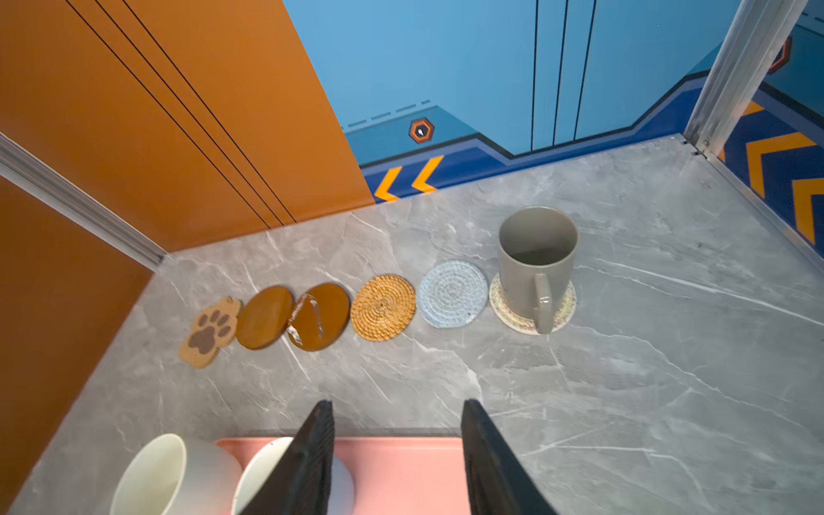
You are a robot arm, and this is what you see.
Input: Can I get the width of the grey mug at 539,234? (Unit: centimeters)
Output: About 7.3 centimeters.
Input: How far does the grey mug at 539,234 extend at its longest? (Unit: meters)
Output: About 0.127 meters.
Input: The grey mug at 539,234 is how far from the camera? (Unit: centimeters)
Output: About 33.9 centimeters.
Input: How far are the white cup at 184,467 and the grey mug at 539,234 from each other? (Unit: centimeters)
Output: About 44.1 centimeters.
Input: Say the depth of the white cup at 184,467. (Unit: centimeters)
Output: About 28.9 centimeters.
